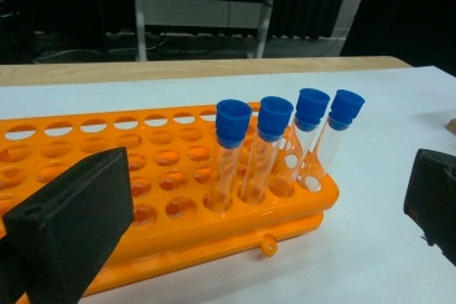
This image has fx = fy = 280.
Query: Guess how far the orange rack at (22, 151) is from the lens. (in cm) Round it.
Result: It's about 18 cm away.
Query: Guess how far the blue screw cap at (347, 103) is from the lens. (in cm) Round it.
Result: It's about 15 cm away.
Query: Guess how far the blue-capped test tube at (277, 108) is from the lens. (in cm) Round it.
Result: It's about 14 cm away.
Query: 3 cm: is the blue-capped test tube at (277, 108) wider than that? True or false?
Result: False
